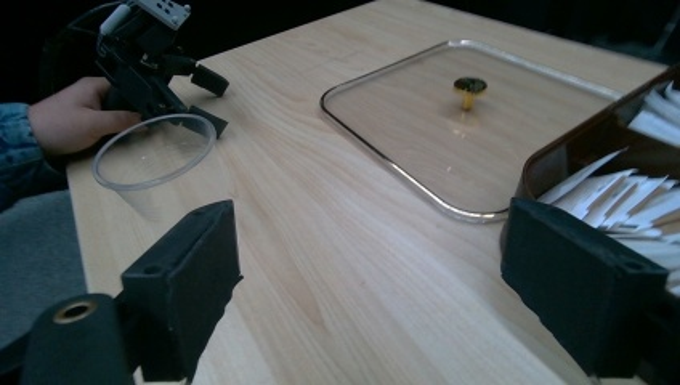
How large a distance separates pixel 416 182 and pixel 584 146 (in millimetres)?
121

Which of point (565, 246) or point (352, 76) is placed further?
point (352, 76)

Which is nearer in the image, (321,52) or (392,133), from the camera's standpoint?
(392,133)

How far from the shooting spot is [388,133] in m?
0.349

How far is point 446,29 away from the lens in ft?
1.720

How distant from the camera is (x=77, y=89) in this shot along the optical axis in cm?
34.8

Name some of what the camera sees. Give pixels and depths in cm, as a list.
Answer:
- white packets (616, 199): 22.0 cm

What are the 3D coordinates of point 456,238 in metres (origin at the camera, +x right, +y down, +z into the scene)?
(0.084, 0.033, 0.252)

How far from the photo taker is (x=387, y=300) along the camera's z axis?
0.222 m

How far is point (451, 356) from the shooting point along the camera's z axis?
0.195 metres

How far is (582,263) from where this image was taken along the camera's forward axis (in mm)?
70

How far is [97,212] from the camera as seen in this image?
1.004 feet

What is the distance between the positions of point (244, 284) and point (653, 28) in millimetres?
2386

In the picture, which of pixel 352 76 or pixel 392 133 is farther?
pixel 352 76

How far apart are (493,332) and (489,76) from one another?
31.9 cm

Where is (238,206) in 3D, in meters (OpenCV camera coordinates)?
(-0.086, 0.012, 0.296)

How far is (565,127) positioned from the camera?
1.092ft

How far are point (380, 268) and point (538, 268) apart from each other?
0.529ft
